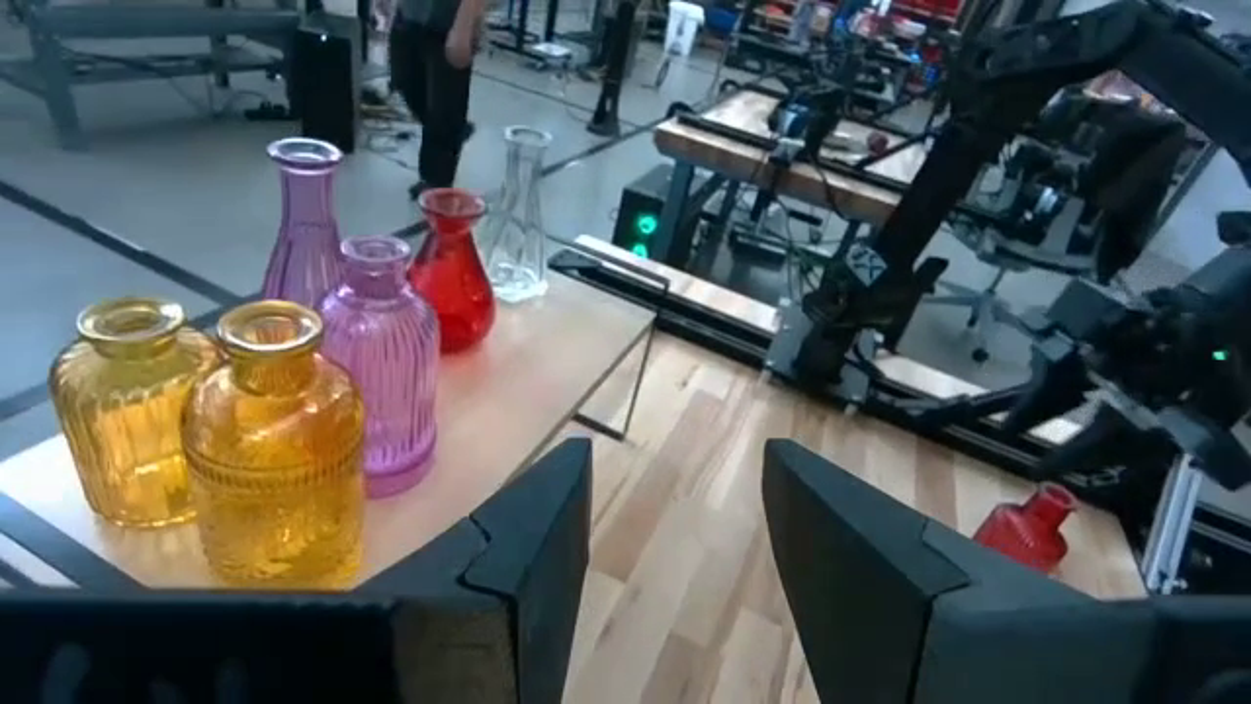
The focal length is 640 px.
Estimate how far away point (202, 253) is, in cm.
226.9
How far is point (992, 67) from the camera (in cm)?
53.2
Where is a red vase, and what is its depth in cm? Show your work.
Pixel: (450, 282)
Edge pixels: (441, 187), (457, 351)
Size in pixels = sqrt((457 - 441)^2 + (351 - 187)^2) = 165 px
Real size ≈ 10.9 cm
Distance = focal length * real size / size in pixels = 640 * 10.9 / 165 = 42.3 cm
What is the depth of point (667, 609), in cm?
48.1
